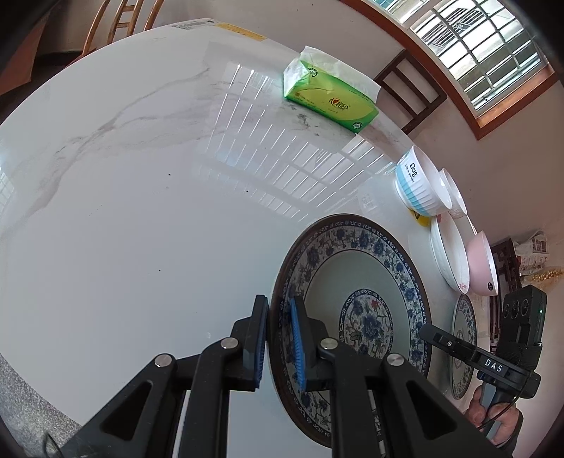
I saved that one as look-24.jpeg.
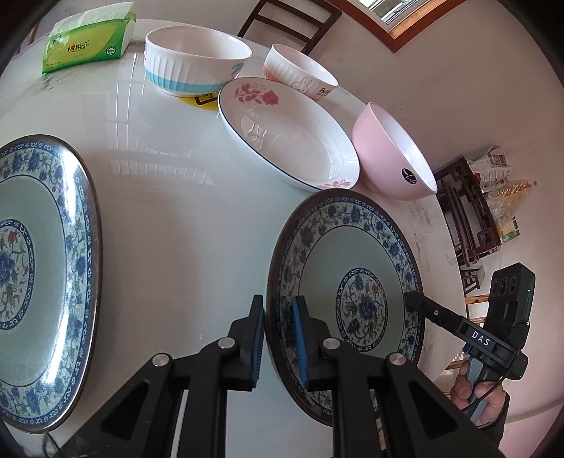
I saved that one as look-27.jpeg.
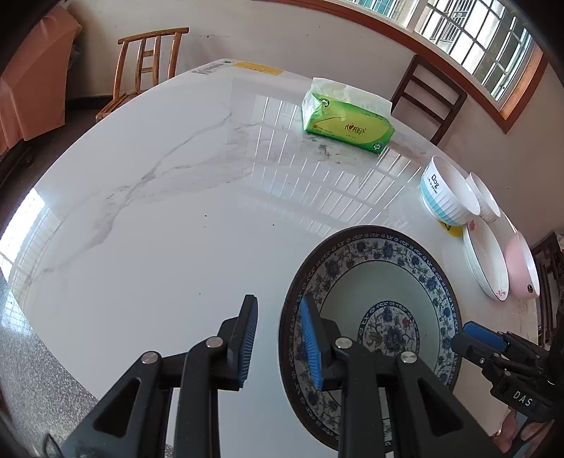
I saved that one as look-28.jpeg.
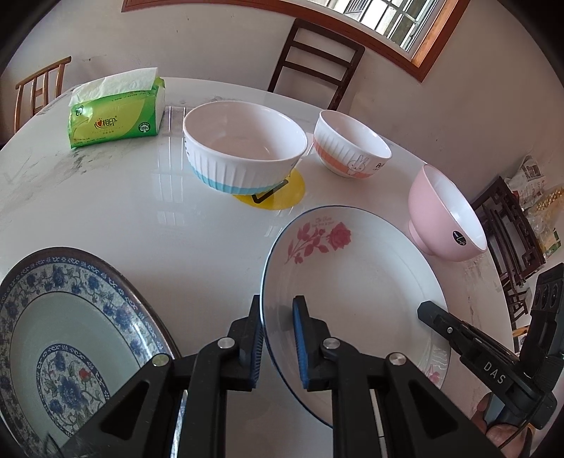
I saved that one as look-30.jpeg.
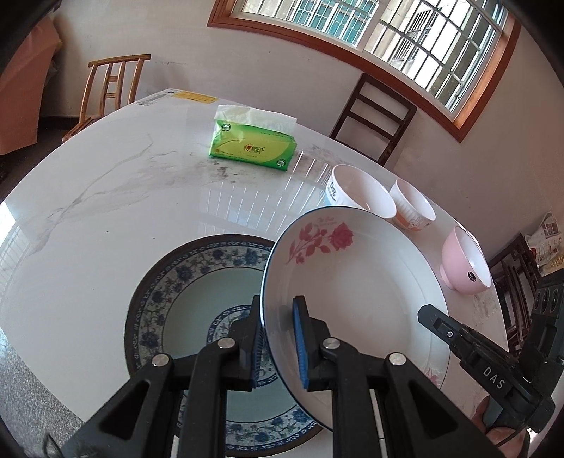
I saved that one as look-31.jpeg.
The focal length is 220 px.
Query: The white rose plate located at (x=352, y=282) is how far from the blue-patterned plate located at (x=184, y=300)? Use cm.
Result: about 14.6 cm
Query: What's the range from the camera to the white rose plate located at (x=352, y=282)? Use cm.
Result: about 16.9 cm
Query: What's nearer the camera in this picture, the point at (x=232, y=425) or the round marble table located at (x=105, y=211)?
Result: the point at (x=232, y=425)
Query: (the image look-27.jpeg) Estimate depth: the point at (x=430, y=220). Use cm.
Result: about 42.1 cm
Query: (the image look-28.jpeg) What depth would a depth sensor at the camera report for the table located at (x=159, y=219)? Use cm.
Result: about 17.5 cm
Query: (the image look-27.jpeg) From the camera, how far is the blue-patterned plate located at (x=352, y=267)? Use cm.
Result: about 18.3 cm
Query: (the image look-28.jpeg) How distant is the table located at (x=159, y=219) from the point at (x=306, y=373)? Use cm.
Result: about 17.2 cm
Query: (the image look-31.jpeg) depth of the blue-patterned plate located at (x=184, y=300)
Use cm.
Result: about 17.3 cm
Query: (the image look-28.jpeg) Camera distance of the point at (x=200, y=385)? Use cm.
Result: about 5.4 cm
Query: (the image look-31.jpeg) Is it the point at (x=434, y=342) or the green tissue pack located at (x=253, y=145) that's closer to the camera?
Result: the point at (x=434, y=342)
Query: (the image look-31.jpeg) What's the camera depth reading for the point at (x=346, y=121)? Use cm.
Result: about 95.3 cm
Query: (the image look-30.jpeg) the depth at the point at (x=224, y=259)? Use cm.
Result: about 16.8 cm
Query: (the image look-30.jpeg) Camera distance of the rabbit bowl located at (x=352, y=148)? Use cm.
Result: about 22.3 cm
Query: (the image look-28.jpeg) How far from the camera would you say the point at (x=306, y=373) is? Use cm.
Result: about 11.4 cm
